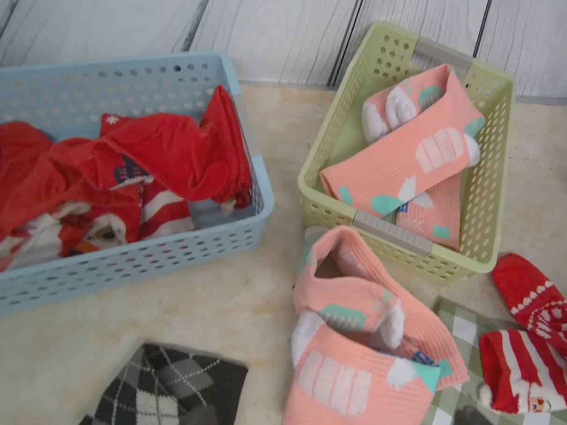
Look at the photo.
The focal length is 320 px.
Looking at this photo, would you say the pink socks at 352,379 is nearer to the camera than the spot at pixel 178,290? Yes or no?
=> Yes
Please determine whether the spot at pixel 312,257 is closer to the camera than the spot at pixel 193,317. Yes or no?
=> Yes
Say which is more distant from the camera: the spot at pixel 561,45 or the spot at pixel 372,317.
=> spot at pixel 561,45
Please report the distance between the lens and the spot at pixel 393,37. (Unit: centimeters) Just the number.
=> 42.4
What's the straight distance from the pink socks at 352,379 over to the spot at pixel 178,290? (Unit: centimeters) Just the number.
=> 19.3
